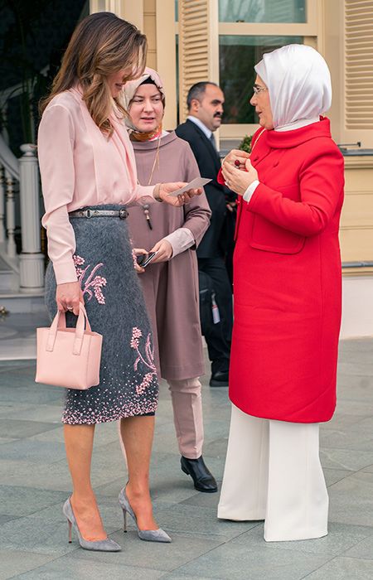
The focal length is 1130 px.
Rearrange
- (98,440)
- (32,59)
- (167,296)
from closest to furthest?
(167,296) → (98,440) → (32,59)

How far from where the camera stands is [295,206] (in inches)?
142

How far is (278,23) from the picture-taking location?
8.91 m

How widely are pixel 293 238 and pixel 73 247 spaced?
2.41 feet

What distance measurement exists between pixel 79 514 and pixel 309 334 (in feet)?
3.18

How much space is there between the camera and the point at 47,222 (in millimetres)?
3535

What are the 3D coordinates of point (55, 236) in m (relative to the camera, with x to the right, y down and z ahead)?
(-0.41, -0.17, 3.52)

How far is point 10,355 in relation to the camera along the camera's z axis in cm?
798

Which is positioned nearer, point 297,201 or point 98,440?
point 297,201

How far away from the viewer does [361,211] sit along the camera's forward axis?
8.87 meters

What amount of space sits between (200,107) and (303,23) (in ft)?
7.65

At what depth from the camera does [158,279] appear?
170 inches

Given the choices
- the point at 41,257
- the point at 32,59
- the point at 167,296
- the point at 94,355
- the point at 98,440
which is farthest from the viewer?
the point at 32,59

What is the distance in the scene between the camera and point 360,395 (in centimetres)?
643

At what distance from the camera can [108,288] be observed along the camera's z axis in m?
3.62

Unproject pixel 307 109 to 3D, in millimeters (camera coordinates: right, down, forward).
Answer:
(403, -598, 3740)

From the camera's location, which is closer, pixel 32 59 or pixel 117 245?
pixel 117 245

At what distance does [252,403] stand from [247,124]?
207 inches

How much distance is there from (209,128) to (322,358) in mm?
3396

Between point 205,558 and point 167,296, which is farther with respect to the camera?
point 167,296

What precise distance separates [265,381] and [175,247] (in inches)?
26.5

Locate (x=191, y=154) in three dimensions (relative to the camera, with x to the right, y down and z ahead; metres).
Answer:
(0.02, -0.54, 4.47)

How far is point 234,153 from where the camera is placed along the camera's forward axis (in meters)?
3.86
